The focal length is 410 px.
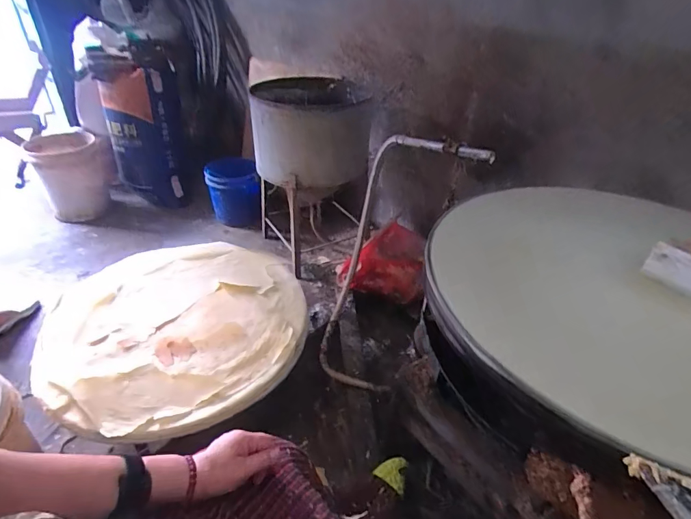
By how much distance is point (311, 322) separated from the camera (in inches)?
62.52

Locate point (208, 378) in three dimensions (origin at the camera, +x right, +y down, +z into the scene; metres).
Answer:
(-0.338, 0.293, 1.005)

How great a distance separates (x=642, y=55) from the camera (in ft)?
3.741

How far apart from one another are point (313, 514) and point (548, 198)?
0.776m

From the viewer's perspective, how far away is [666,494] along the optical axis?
1.349 ft

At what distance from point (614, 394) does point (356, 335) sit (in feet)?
2.769

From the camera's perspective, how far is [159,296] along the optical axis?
1265 mm

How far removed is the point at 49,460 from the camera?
1.457ft

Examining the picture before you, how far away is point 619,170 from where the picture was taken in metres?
1.244

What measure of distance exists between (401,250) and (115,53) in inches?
73.15

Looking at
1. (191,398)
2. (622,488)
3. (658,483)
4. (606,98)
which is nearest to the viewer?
(658,483)

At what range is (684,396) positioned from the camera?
2.301 ft

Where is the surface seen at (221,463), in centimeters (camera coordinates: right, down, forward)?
(-16.5, 27.0, 54.0)

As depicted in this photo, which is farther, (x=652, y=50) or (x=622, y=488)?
(x=652, y=50)

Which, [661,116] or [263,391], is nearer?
[263,391]

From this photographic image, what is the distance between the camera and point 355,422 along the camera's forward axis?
1.310 m

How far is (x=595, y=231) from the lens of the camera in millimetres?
872

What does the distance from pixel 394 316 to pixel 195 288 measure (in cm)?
73.5

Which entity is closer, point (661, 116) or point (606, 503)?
point (606, 503)

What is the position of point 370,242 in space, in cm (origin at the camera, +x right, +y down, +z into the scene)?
(10.9, -7.6, 178.0)

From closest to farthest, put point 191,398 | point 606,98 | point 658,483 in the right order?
point 658,483
point 191,398
point 606,98

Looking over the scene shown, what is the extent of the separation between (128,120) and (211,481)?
2.103 m

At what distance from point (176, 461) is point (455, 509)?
2.638 ft
